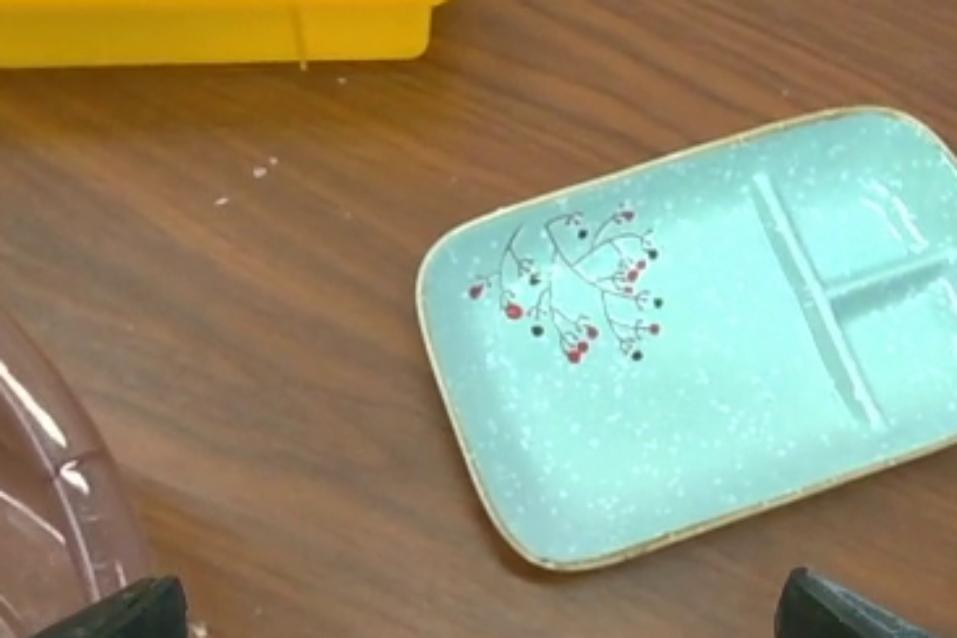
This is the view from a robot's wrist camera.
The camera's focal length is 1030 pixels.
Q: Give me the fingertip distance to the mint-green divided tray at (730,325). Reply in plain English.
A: The straight-line distance between the gripper tips and the mint-green divided tray is 26.6cm.
